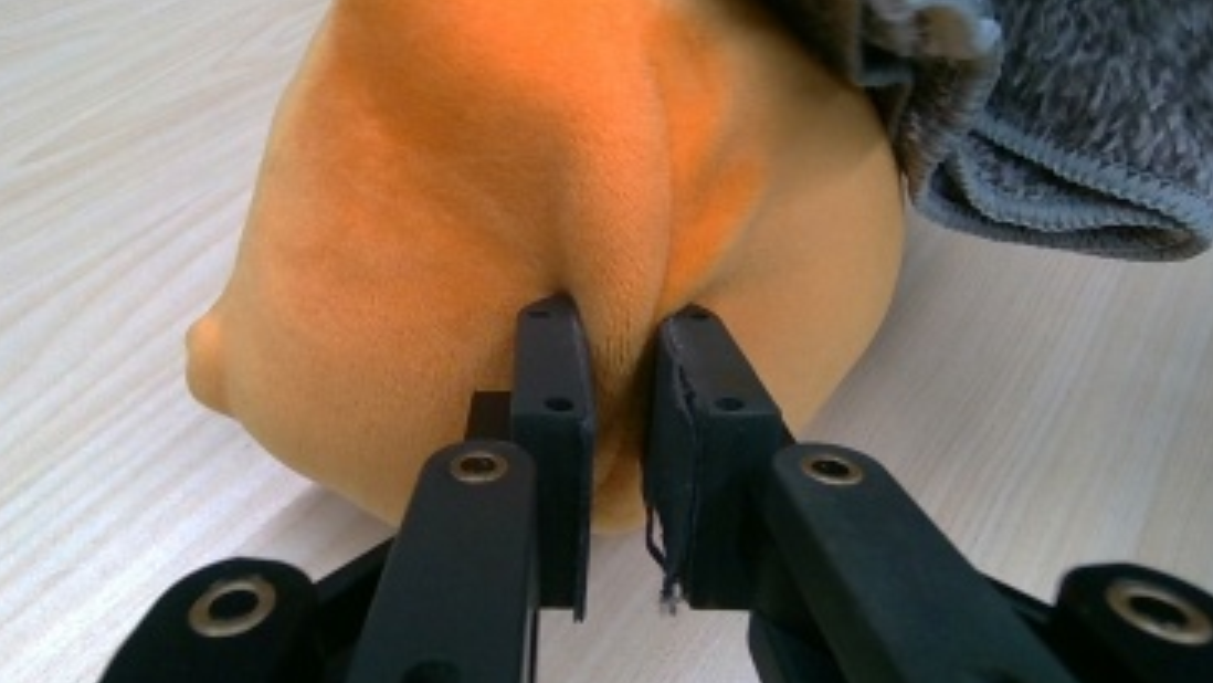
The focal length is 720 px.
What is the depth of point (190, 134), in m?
0.249
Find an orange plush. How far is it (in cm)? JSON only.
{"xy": [561, 127], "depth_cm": 10.7}
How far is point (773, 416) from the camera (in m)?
0.075
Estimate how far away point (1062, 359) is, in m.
0.219
